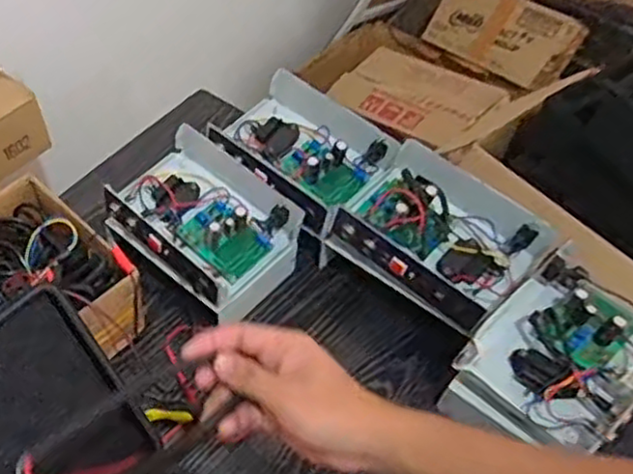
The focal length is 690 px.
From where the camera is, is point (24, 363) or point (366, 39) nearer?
point (24, 363)

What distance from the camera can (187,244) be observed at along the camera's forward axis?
0.822 meters

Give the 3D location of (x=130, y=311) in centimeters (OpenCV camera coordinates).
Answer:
(-20.9, 8.4, 74.7)

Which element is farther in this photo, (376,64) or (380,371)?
(376,64)

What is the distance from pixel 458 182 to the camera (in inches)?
34.75

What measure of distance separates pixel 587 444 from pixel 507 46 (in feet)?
4.484

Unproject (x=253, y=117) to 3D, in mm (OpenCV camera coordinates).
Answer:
(-91, -162, 961)

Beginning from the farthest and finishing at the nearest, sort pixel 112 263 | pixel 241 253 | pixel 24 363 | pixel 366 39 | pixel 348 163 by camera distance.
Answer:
pixel 366 39 > pixel 348 163 > pixel 241 253 > pixel 112 263 > pixel 24 363

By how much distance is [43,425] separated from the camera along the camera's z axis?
565 mm

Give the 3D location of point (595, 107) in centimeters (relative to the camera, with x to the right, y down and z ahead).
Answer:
(33.3, -15.7, 98.6)

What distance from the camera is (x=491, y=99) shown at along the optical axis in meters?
1.716

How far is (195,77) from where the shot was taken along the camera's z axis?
2055mm

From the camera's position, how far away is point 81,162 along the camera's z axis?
2.094 metres

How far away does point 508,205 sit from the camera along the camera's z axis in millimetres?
864

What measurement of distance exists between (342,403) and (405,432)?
0.150ft

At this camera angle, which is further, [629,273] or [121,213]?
[629,273]

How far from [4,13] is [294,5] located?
2.589ft

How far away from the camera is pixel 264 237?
2.761 feet

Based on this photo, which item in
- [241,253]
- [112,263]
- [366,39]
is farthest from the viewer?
[366,39]

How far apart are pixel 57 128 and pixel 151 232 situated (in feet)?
4.662

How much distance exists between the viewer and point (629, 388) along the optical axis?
775 mm

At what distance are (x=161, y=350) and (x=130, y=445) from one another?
0.593 feet

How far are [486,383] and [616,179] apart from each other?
42.6cm
